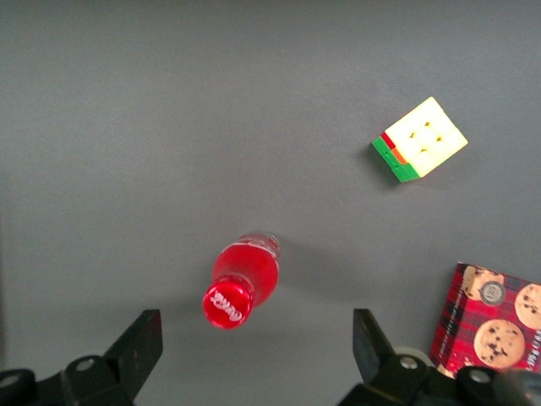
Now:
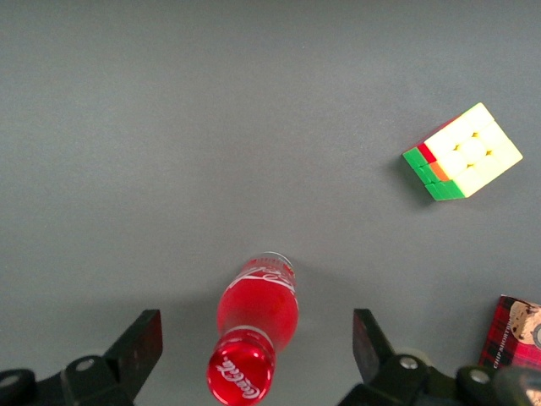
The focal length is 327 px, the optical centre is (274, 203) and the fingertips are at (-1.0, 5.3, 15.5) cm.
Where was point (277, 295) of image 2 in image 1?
[260, 257]
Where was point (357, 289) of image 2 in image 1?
[334, 261]
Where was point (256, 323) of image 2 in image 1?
[241, 272]
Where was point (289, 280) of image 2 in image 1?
[272, 248]
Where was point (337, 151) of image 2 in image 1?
[315, 141]
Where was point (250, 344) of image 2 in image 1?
[235, 283]
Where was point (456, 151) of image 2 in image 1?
[411, 138]
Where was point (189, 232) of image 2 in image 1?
[188, 215]
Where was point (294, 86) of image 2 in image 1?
[276, 85]
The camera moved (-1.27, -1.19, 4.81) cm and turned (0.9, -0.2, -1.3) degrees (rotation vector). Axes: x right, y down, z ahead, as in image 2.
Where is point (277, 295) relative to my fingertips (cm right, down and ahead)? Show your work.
In image 1: (260, 257)
Lens distortion: small
With the camera's turn undone = (260, 257) rotated by (-0.9, 0.2, 1.3) degrees = (260, 262)
Shift in y = 262 − 295 = -33 px
Pixels from centre = 262 − 203 = 59 px
Depth = (focal length × move down − pixels from centre × move ahead) ÷ shift = (327 × (-1.19) − 59 × 4.81) ÷ (-33) = (-389.13 − 283.79) ÷ (-33) = -672.92 ÷ (-33) = 20.4 cm
Right of the camera = (x − centre x) × depth ÷ focal length = (277 − 274) × 20.4 ÷ 327 = 0.2 cm
Down from the camera = (y − centre y) × depth ÷ focal length = (295 − 203) × 20.4 ÷ 327 = 5.7 cm
From the fingertips = (right, down, depth) − fingertips = (0.2, 5.7, 20.4) − (-1.0, 5.3, 15.5) = (1.2, 0.4, 4.9) cm
Between the fingers? no
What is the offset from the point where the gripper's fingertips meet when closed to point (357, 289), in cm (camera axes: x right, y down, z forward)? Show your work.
In image 1: (334, 261)
Lens distortion: small
With the camera's turn undone = (334, 261) rotated by (-0.9, 0.2, 1.3) degrees = (334, 268)
Shift in x = 334 − 357 = -23 px
Pixels from centre = 334 − 274 = 60 px
Depth = (focal length × move right − pixels from centre × move ahead) ÷ shift = (327 × (-1.27) − 60 × 4.81) ÷ (-23) = (-415.29 − 288.6) ÷ (-23) = -703.89 ÷ (-23) = 30.6 cm
Right of the camera = (x − centre x) × depth ÷ focal length = (357 − 274) × 30.6 ÷ 327 = 7.8 cm
Down from the camera = (y − centre y) × depth ÷ focal length = (289 − 203) × 30.6 ÷ 327 = 8.0 cm
From the fingertips = (right, down, depth) − fingertips = (7.8, 8.0, 30.6) − (-1.0, 5.3, 15.5) = (8.8, 2.7, 15.1) cm
Between the fingers? no
